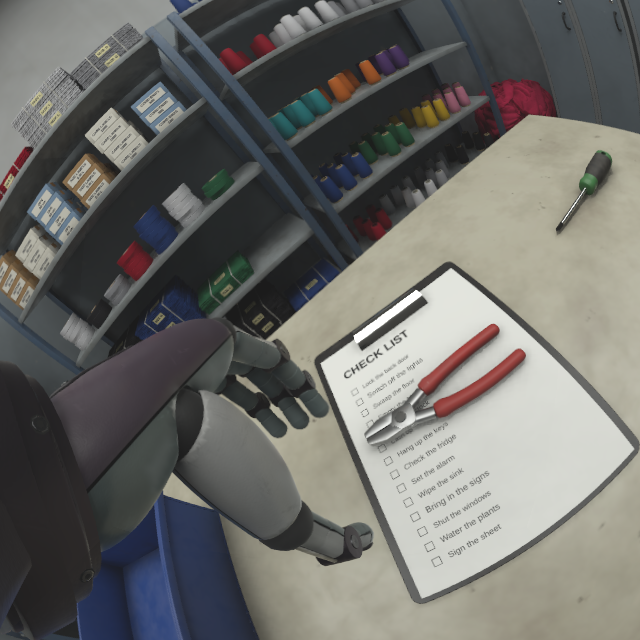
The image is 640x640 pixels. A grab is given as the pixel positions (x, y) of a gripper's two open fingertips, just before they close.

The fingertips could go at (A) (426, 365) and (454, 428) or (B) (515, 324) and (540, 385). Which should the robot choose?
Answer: A

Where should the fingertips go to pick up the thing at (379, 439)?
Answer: [[426, 369], [462, 421]]

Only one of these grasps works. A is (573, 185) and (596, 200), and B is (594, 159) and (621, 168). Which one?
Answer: A

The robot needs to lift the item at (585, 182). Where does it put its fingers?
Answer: [[578, 178], [607, 189]]

